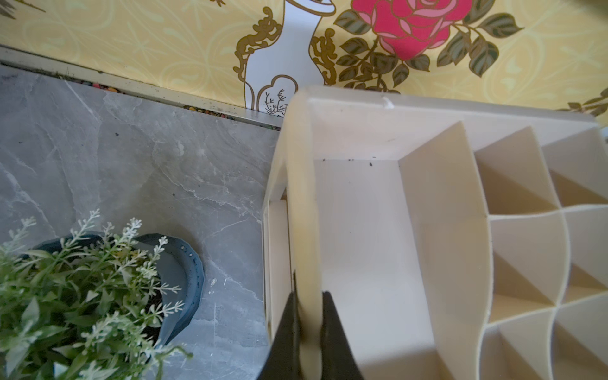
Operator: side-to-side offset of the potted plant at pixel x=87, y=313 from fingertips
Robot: Left by 15 centimetres.
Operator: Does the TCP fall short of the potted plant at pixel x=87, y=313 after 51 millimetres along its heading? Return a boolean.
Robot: False
